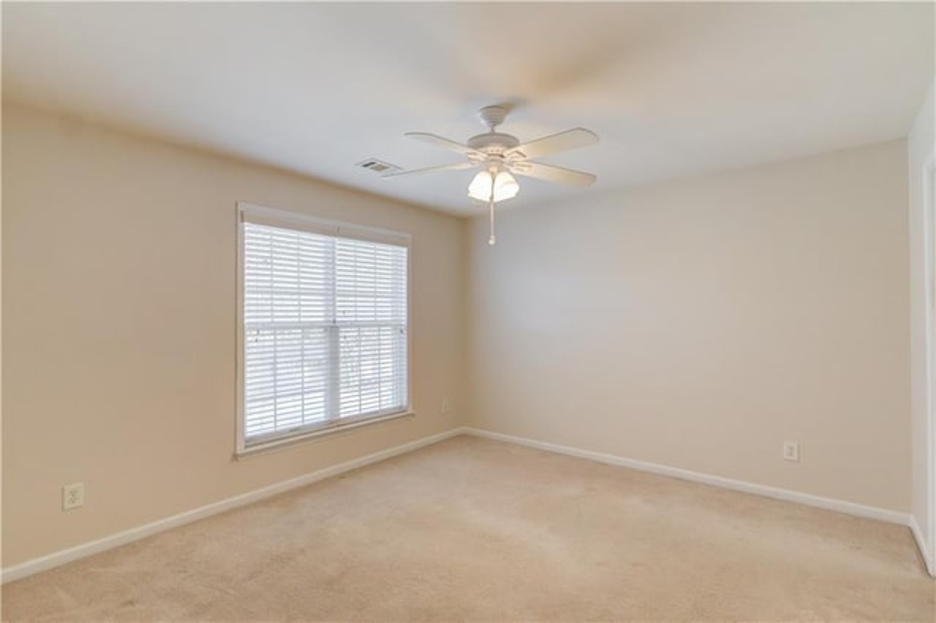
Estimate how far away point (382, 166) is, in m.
3.33
